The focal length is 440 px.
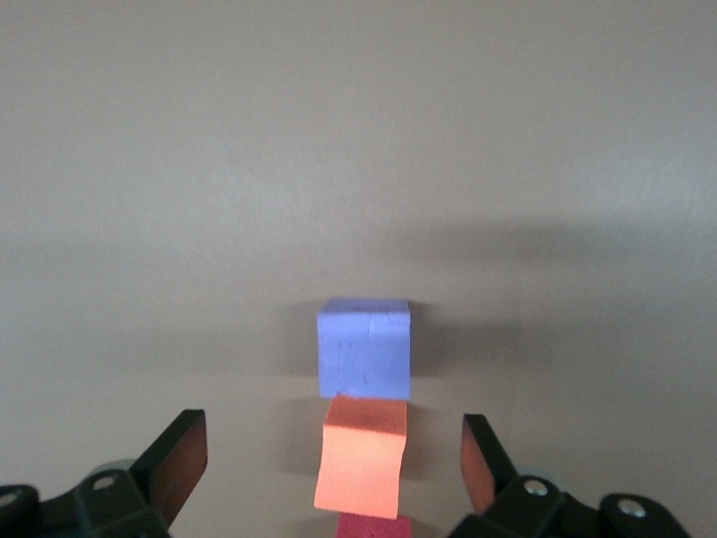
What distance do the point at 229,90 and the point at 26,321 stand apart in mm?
263

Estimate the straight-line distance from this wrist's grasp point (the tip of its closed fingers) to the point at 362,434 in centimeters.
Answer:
13.8

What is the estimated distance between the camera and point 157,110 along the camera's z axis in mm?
339

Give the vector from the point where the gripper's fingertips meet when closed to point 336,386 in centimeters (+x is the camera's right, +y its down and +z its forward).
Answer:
(-0.7, 1.4, 13.0)

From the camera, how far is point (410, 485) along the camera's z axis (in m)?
0.361

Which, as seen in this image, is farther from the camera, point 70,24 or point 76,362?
point 76,362

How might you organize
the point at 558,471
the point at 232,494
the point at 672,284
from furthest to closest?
the point at 232,494 > the point at 558,471 > the point at 672,284

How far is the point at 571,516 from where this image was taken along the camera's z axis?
101mm

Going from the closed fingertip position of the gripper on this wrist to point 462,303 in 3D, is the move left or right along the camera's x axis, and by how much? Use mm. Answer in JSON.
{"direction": "right", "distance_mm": 88}

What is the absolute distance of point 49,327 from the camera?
369 millimetres

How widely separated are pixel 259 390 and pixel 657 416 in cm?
31.8

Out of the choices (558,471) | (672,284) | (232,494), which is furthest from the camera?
(232,494)

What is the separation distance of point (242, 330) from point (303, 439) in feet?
0.346

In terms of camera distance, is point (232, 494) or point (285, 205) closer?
point (285, 205)

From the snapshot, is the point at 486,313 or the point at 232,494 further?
the point at 232,494

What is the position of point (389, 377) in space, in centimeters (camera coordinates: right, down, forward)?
(1.8, 6.9, 29.1)

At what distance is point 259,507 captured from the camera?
14.72 inches

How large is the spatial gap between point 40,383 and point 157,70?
0.285 metres

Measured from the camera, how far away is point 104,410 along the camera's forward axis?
37.4 centimetres

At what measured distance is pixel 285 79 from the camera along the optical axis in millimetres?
329

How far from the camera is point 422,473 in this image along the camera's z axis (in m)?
0.359

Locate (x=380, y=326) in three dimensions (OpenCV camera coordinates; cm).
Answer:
(1.2, 3.5, 28.8)

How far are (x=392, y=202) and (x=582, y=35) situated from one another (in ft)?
0.589

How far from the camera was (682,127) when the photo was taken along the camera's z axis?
1.021 ft

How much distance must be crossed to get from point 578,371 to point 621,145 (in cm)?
17.4

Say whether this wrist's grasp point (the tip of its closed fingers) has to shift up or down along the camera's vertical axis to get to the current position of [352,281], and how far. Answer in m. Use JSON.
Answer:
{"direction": "up", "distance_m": 0.056}

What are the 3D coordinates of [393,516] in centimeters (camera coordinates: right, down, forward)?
(2.2, 16.4, 29.3)
